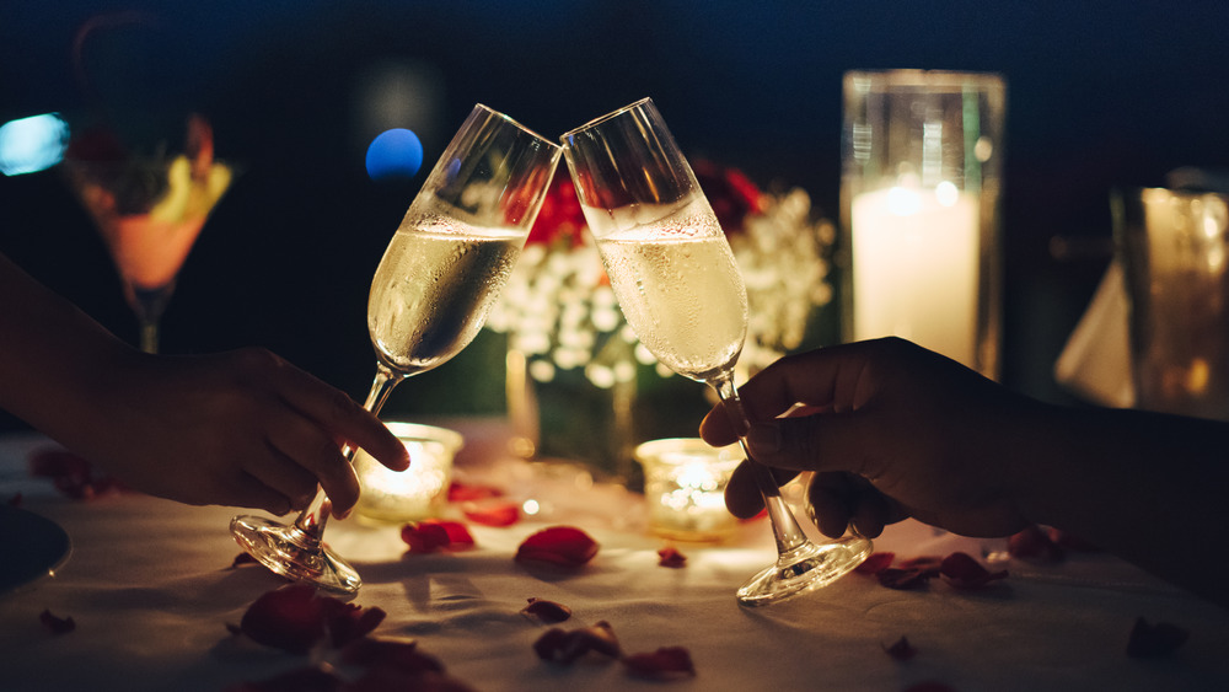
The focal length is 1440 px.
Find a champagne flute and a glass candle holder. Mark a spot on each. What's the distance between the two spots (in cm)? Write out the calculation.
Champagne flute: pixel (687, 301), depth: about 62.2 cm
Glass candle holder: pixel (923, 210), depth: about 93.9 cm
Gap in the image plane: about 18.4 cm
Depth gap = 93.9 - 62.2 = 31.7 cm
Straight-line distance = sqrt(gap in the image plane^2 + depth gap^2) = sqrt(18.4^2 + 31.7^2) = 36.7 cm
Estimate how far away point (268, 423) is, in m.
0.588
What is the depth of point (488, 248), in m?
0.639
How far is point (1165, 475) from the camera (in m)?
0.558
